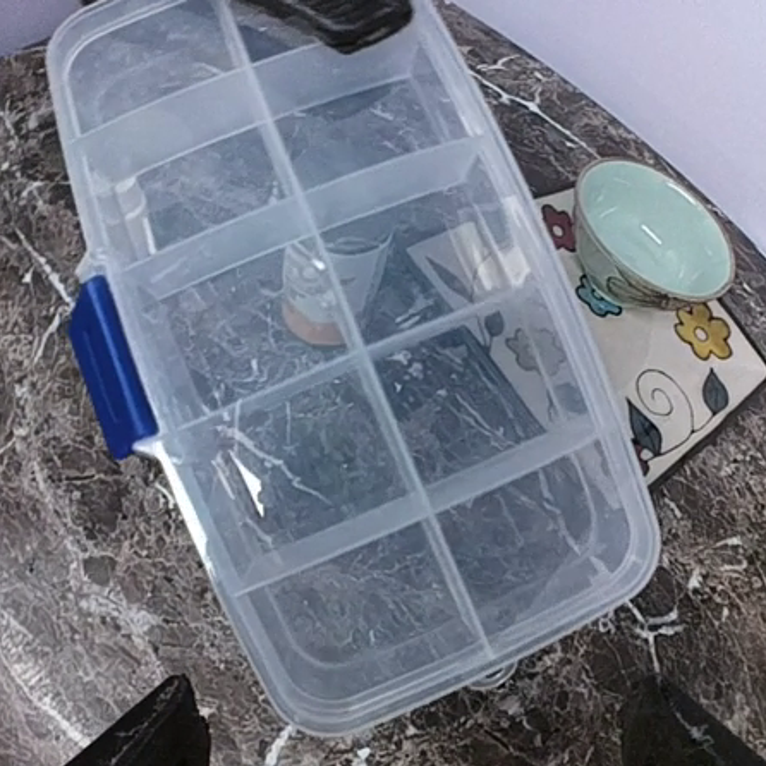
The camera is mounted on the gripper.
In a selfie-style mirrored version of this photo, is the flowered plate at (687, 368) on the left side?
yes

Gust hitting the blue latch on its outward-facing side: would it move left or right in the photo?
right

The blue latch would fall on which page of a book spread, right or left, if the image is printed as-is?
left

